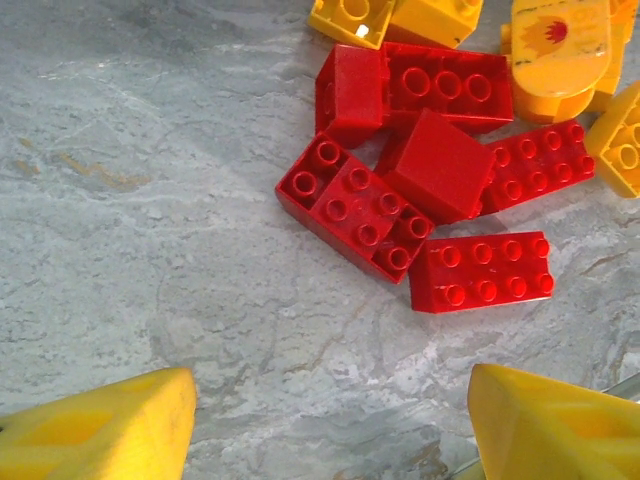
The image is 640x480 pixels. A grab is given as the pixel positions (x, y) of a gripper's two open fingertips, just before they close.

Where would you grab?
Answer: [[414, 246], [453, 109]]

